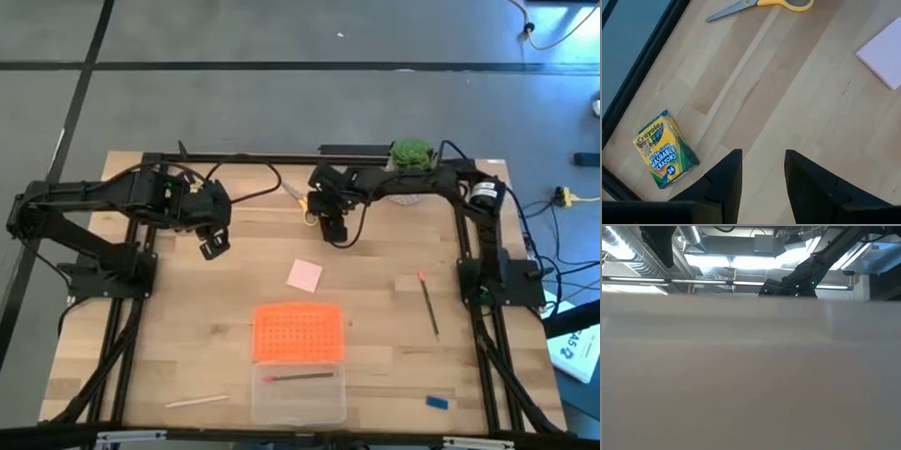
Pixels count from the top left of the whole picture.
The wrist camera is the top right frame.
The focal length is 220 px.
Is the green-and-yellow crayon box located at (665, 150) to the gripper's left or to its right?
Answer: left
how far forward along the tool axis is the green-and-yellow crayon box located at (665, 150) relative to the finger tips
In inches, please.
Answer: approximately 8.6 in
